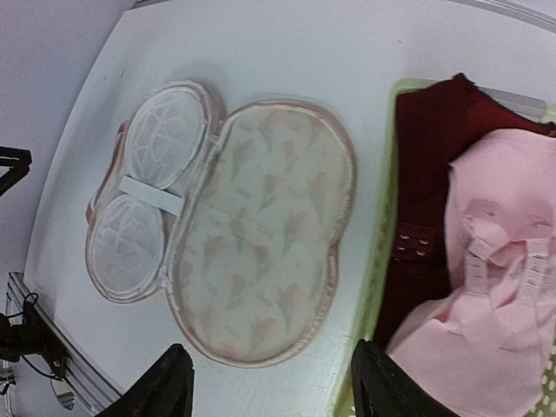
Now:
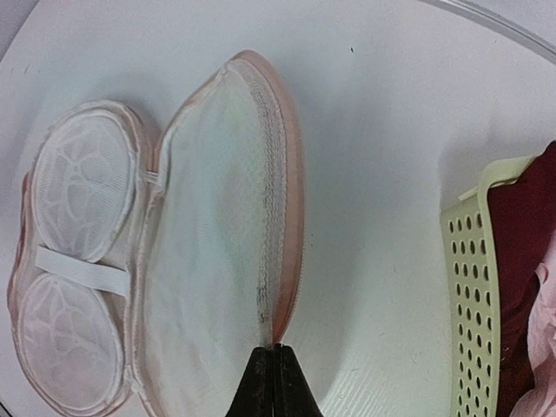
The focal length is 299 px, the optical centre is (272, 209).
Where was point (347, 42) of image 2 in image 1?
[397, 36]
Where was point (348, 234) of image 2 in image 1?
hidden
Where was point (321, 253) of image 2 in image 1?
hidden
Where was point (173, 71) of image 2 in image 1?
[269, 65]
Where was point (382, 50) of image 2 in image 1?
[423, 40]
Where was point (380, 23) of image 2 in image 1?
[419, 20]
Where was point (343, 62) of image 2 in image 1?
[396, 50]
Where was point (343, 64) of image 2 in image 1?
[397, 52]
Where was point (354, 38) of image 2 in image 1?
[402, 33]
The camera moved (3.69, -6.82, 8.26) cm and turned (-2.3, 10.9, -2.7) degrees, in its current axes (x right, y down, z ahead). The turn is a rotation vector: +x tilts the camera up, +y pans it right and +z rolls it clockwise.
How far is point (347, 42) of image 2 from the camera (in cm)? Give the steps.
Same point in image 1: (397, 36)
Lens distortion: too large to triangulate
Depth ≈ 24.1 cm
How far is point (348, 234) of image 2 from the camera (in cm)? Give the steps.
Same point in image 1: hidden, so can't triangulate
Depth ≈ 21.8 cm
